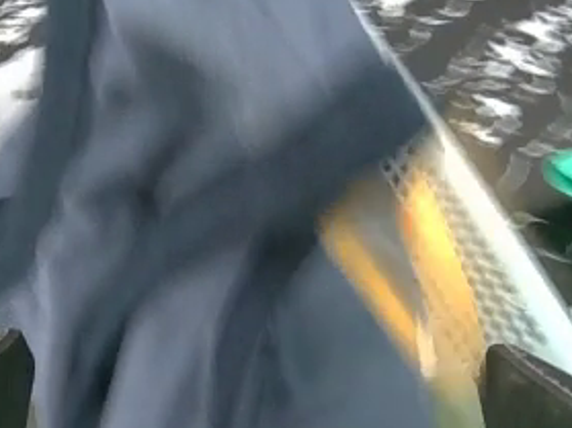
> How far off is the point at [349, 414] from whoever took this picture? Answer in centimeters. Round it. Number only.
36
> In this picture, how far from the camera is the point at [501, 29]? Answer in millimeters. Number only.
652
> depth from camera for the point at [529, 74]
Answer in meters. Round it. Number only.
0.63
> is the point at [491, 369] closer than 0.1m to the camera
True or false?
False
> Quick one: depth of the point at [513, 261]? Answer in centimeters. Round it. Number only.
44
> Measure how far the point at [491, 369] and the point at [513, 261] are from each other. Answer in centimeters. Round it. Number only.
31
